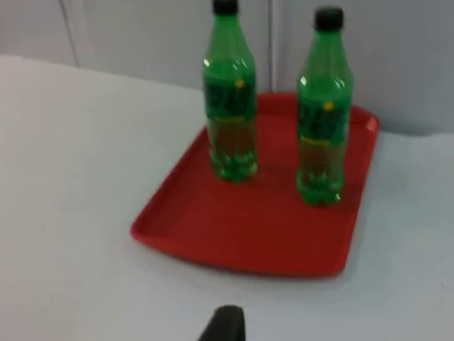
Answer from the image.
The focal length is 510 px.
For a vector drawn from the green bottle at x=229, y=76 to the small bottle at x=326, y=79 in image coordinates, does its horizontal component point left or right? right
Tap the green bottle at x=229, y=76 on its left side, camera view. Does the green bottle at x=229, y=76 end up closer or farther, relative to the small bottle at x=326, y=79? closer
